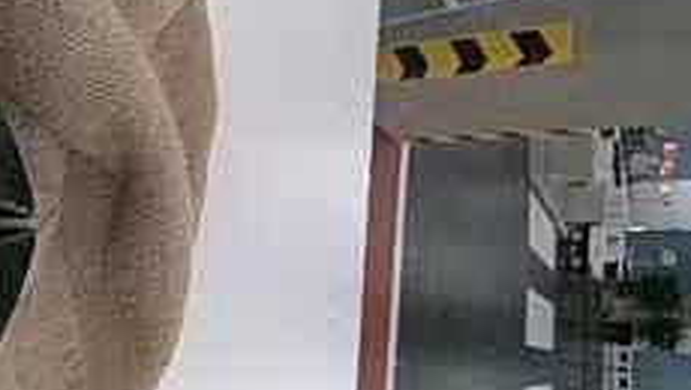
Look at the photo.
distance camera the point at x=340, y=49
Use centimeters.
I'd say 48.5 centimeters.

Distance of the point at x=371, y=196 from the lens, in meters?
Close to 2.791 meters.

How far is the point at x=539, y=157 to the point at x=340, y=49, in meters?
Best guess: 6.623 meters.

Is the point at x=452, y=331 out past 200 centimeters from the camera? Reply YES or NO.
YES

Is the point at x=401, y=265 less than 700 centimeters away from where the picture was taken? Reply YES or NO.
YES

